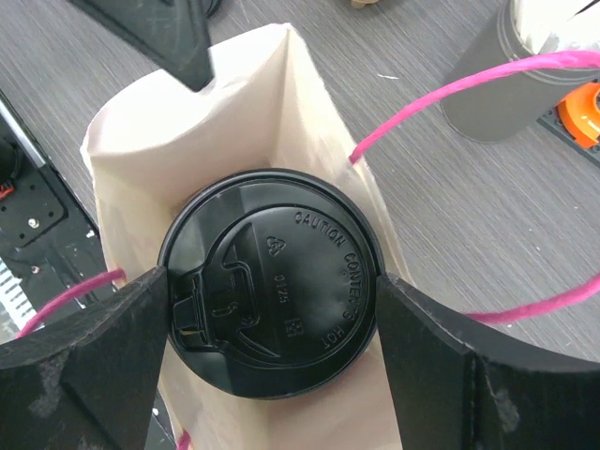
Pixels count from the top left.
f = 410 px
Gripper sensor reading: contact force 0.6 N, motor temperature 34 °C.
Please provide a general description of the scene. A gripper with dark fingers is positioned around a round black lid marked with a caution about hot contents, within a pale paper bag that has pink cord handles. The bag is above a grey wood-grain surface, with a grey container and an orange object visible towards the upper right.
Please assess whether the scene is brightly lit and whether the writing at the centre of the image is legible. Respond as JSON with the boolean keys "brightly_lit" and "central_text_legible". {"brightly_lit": true, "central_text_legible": true}
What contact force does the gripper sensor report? 0.6 N
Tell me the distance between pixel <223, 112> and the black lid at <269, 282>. About 94 millimeters.
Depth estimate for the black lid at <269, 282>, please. The camera is 143 millimeters from the black lid at <269, 282>.
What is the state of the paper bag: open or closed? It is open.
